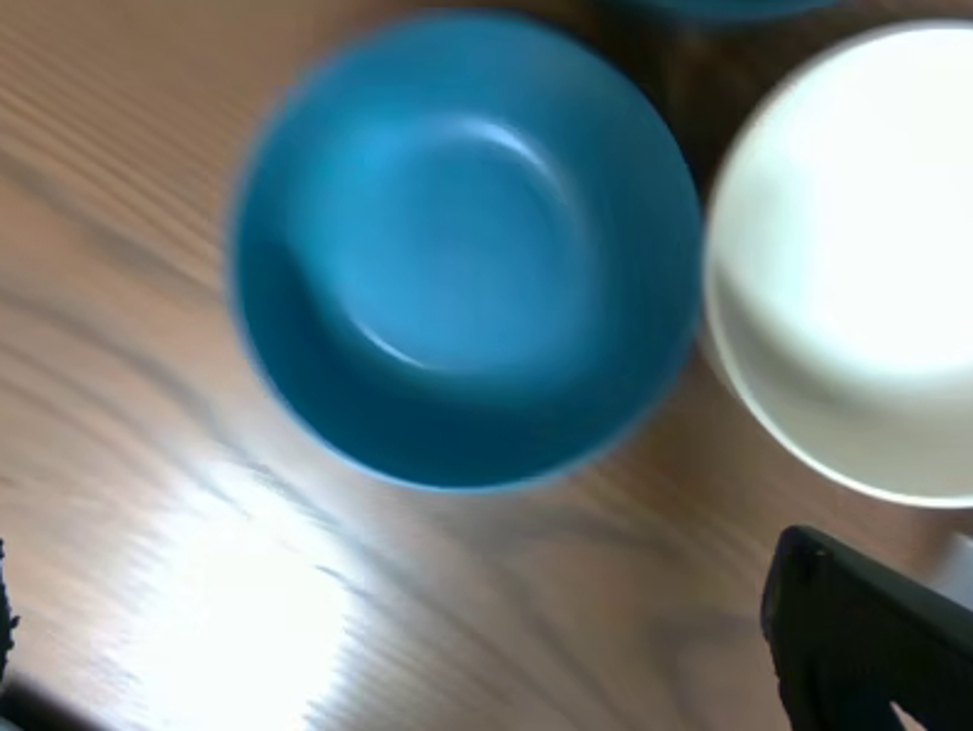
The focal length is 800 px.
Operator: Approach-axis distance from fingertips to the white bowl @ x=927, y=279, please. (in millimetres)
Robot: Around 234 millimetres.
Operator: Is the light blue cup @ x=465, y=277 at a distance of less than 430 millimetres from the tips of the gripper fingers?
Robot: Yes.
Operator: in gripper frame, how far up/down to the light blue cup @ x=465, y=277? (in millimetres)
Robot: Down: 68 millimetres.
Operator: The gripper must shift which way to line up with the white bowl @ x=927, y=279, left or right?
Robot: Right.
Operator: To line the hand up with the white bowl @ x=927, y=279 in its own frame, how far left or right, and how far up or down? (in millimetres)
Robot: Right: 237 millimetres, down: 71 millimetres.
